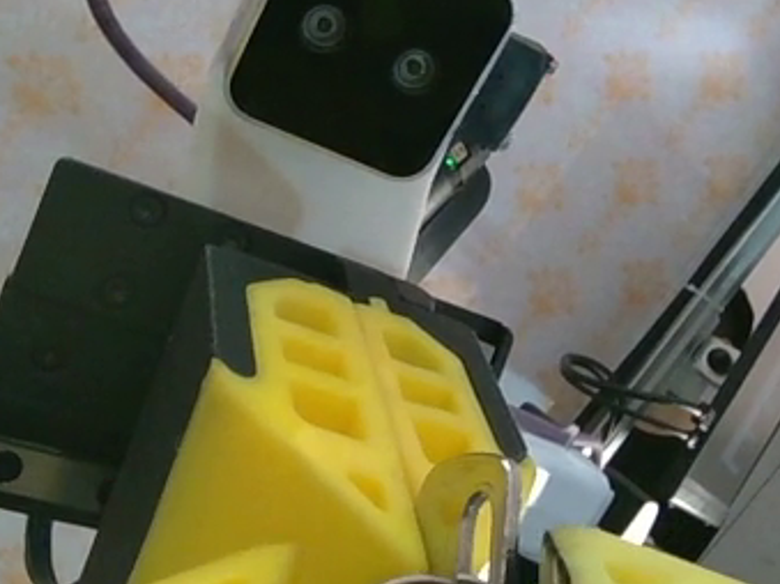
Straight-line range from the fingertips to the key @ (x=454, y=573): 0.5 cm.
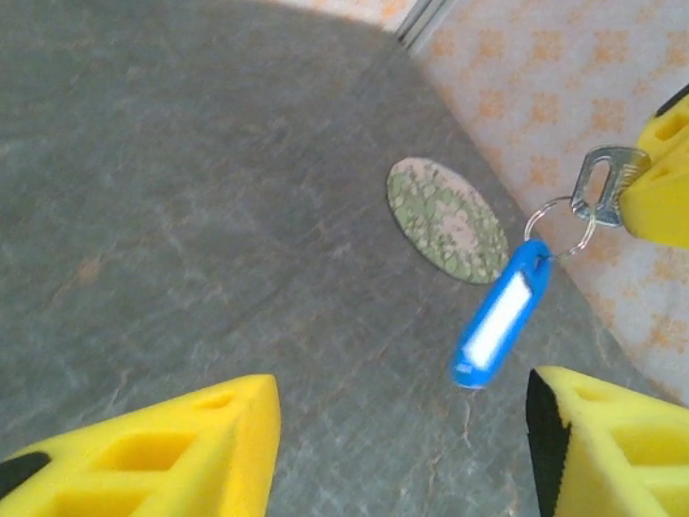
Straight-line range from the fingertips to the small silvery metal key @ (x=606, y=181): 10.3 cm.
